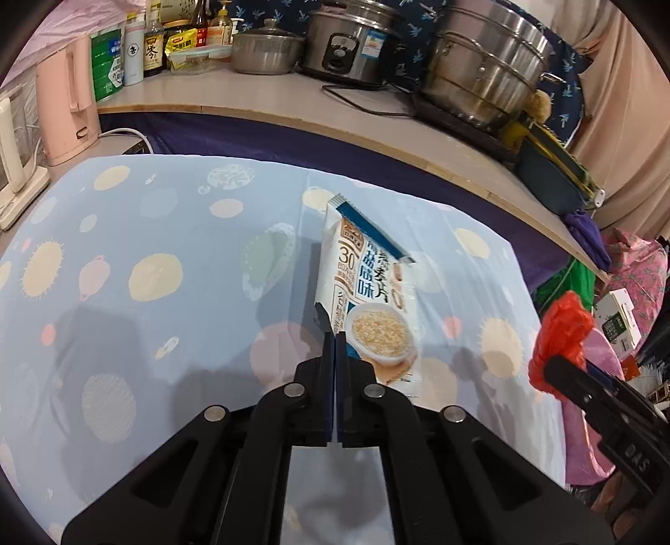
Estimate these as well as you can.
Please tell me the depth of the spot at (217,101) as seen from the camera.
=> Around 325mm.
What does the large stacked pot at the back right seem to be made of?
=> It seems to be made of shiny metal, probably stainless steel.
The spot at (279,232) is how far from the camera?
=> Around 211mm.
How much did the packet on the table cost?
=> I can't tell what the packet cost from this photo.
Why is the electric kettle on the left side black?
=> The kettle on the left isn't black; it's pink.
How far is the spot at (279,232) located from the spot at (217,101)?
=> Around 312mm.
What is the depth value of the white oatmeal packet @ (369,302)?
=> Around 161mm.
